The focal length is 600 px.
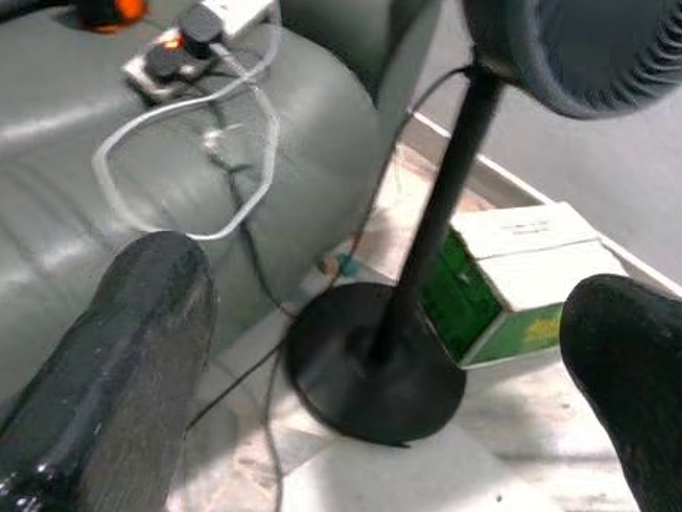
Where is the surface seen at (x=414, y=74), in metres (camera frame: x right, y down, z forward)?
(0.100, -0.242, 0.796)

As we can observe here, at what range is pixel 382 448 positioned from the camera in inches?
34.59

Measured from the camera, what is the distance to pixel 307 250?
674 millimetres

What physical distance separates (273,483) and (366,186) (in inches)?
16.74

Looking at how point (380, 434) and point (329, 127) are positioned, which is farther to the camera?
point (380, 434)

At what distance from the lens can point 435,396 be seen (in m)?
0.926

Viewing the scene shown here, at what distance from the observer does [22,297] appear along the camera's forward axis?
465 millimetres

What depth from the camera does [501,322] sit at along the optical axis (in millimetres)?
876

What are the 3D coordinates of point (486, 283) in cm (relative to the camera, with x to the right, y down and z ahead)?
(22.0, 4.2, 88.5)

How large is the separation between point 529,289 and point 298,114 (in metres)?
0.462

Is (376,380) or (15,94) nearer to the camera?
(15,94)

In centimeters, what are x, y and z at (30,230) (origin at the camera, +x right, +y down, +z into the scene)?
(-25.1, -2.1, 49.1)

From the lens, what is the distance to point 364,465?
0.858 metres

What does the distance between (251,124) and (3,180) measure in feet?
0.763

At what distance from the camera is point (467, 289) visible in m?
0.924

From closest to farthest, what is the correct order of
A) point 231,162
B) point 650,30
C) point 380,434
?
point 650,30
point 231,162
point 380,434

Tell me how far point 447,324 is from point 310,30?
20.02 inches

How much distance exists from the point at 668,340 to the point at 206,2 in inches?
28.55

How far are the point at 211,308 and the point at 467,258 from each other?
2.759 feet

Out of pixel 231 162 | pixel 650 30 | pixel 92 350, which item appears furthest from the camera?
pixel 231 162

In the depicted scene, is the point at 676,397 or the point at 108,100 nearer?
the point at 676,397

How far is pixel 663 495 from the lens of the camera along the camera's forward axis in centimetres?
7.3

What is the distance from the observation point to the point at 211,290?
10.4 centimetres
